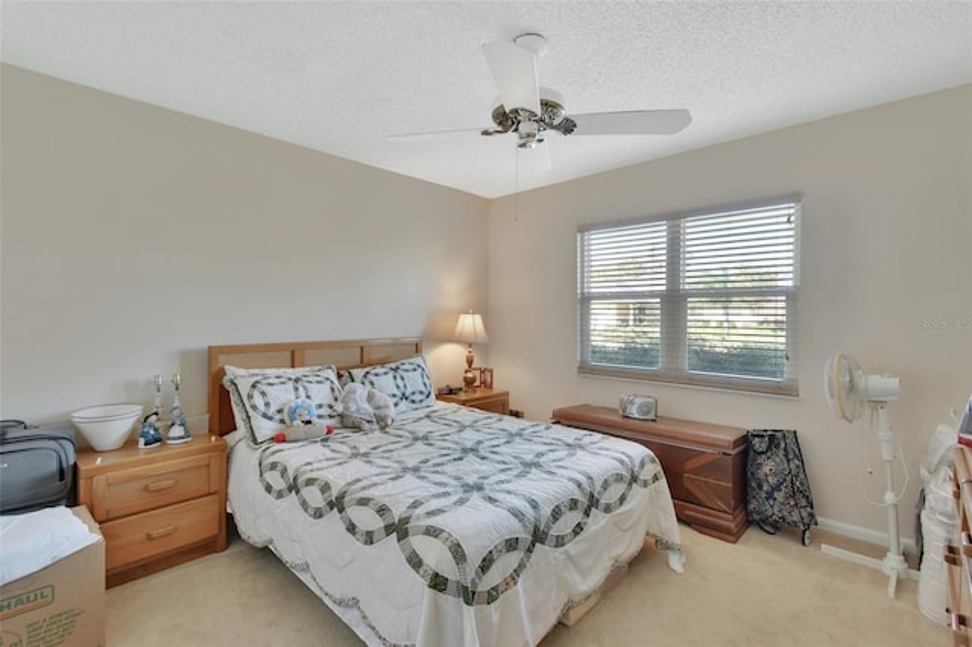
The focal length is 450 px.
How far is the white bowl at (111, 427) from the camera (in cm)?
228.7
